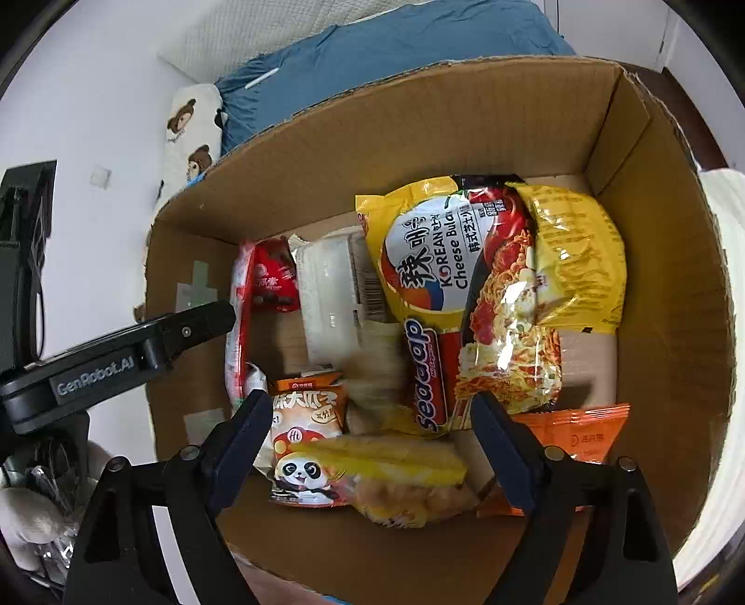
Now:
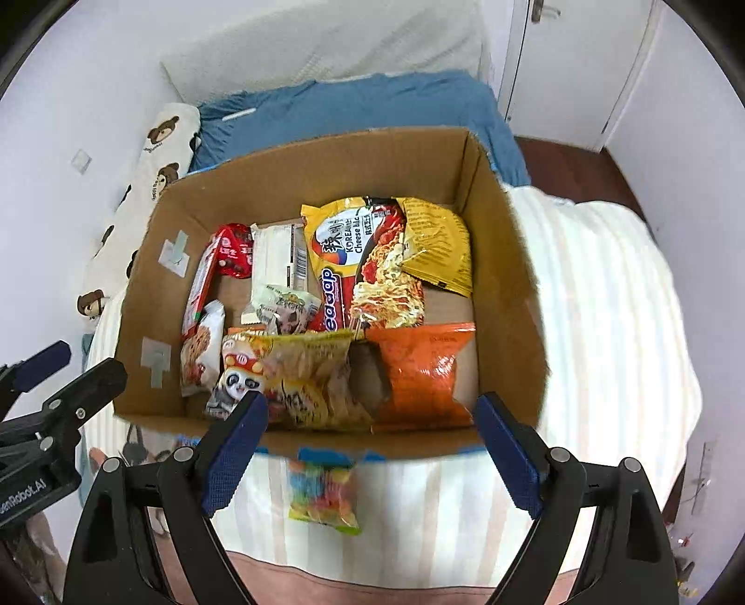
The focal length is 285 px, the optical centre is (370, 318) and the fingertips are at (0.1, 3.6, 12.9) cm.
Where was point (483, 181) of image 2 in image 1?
[656, 155]
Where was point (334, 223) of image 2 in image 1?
[413, 226]
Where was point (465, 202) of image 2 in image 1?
[608, 181]
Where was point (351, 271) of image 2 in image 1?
[453, 323]
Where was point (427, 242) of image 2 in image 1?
[577, 277]
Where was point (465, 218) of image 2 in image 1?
[611, 210]
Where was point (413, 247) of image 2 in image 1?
[556, 285]
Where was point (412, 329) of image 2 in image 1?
[546, 417]
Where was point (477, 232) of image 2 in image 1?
[638, 241]
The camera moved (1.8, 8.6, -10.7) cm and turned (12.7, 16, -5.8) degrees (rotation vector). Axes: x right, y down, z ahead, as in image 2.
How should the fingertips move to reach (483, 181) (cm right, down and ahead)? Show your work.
In image 1: (656, 155)
Lens distortion: too large to triangulate
Estimated depth ≈ 22.6 cm
Right of the camera ≈ 10.5 cm
Down from the camera ≈ -12.7 cm
From the fingertips = (right, down, depth) - fingertips = (10.5, -12.7, 22.6) - (0.1, 3.6, 12.9) = (10.4, -16.3, 9.7) cm
Would the fingertips close on that exact spot? no
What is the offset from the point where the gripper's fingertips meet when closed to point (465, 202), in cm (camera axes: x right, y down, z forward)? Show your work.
In image 1: (608, 181)
Lens distortion: too large to triangulate
Estimated depth ≈ 28.0 cm
Right of the camera ≈ 10.4 cm
Down from the camera ≈ -12.7 cm
From the fingertips = (right, down, depth) - fingertips = (10.4, -12.7, 28.0) - (0.1, 3.6, 12.9) = (10.3, -16.3, 15.1) cm
Would the fingertips close on that exact spot? no
